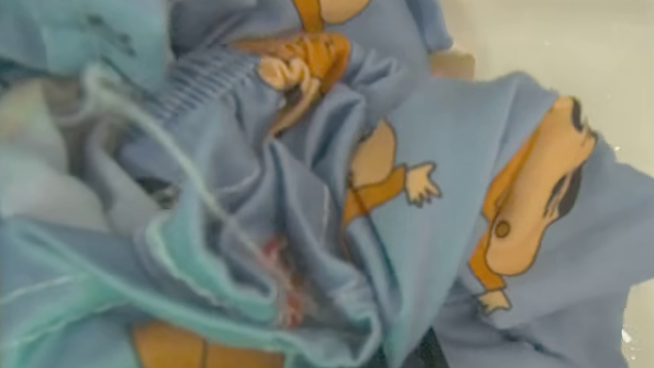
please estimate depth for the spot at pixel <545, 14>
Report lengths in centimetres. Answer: I'd say 14.8cm.
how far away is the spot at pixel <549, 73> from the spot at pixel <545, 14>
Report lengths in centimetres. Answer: Looks like 1.7cm.
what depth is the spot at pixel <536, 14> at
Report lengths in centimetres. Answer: Approximately 14.8cm.
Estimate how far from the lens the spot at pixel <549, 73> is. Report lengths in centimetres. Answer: The spot at pixel <549, 73> sits about 15.3cm away.
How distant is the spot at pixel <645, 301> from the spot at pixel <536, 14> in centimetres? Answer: About 9.9cm apart.
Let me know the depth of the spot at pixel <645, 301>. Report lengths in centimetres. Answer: Roughly 15.2cm.
